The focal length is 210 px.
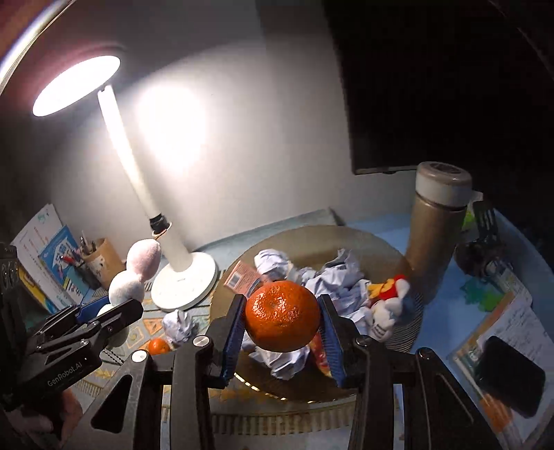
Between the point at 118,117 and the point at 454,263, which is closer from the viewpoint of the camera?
the point at 118,117

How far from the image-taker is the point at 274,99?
31.0 cm

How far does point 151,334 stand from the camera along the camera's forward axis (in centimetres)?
32.2

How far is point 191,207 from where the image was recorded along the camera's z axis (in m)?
0.430

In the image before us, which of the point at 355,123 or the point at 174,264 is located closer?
the point at 355,123

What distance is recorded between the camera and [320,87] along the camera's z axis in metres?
0.297

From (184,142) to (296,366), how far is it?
406 mm

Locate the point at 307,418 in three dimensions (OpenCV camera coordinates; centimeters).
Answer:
(3.3, 20.6, 19.0)

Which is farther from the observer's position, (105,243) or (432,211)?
(105,243)

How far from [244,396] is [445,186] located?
343 mm

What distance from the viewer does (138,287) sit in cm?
15.6

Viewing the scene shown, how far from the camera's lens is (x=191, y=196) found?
414mm

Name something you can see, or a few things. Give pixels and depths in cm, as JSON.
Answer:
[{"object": "patterned counter mat", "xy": [142, 329], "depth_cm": 33.5}, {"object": "dimpled orange tangerine", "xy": [282, 316], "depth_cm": 10.1}]

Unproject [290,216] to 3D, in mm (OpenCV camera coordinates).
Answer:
(23, -62, 458)

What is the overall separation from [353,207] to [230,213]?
269 mm

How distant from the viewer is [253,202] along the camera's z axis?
1.425 feet

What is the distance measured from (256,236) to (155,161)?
278 millimetres

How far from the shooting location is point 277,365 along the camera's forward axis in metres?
0.196
